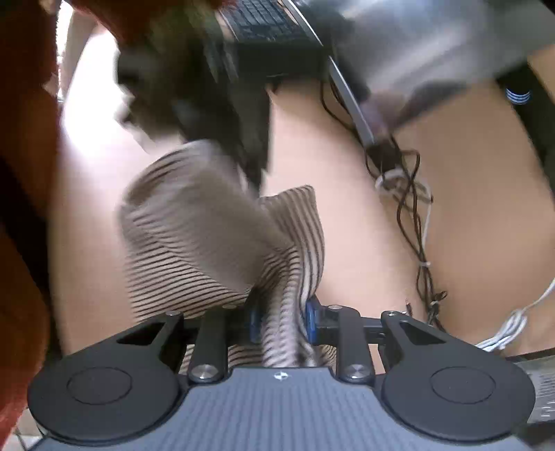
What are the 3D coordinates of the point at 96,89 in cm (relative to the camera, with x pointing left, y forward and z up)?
(20.4, 19.1, 16.5)

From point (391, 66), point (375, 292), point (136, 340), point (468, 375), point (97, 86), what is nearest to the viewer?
point (468, 375)

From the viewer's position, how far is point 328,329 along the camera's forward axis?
9.2cm

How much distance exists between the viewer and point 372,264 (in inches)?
14.13

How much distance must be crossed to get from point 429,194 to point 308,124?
0.230m

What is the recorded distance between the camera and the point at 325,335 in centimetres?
9.2

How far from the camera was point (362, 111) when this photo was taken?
0.976 ft

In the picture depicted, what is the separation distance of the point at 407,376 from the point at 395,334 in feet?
0.074

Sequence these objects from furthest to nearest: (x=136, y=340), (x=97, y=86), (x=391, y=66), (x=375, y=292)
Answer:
(x=375, y=292), (x=391, y=66), (x=97, y=86), (x=136, y=340)

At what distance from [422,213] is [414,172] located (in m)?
0.070

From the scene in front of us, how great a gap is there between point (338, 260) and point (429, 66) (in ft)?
0.888

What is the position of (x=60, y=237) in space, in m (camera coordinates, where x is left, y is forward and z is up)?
(0.183, 0.154, 0.003)

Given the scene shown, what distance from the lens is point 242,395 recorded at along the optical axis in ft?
0.166

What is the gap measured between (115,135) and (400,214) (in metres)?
0.440

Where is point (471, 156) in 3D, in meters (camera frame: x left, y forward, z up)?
(-0.292, 0.308, 0.131)

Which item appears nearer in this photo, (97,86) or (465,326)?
(97,86)

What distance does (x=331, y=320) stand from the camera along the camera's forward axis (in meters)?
0.096

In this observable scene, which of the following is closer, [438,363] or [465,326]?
[438,363]

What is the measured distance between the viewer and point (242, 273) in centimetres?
12.8

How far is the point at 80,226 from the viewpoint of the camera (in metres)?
0.167

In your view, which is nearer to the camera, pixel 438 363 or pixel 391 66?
pixel 438 363

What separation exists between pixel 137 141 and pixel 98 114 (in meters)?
0.059

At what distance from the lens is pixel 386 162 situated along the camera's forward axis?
0.408m
